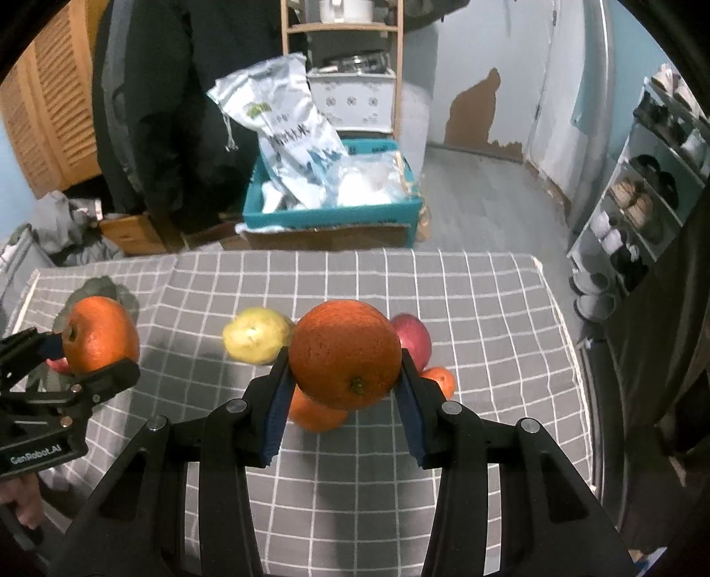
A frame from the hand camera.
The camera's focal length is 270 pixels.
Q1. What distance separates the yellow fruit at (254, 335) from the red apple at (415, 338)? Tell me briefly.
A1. About 16.0 centimetres apart.

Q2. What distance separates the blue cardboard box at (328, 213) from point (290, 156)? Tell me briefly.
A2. About 14.5 centimetres apart.

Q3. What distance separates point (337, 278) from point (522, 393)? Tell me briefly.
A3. About 27.8 centimetres apart.

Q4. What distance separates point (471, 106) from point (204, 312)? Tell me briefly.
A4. About 161.4 centimetres apart.

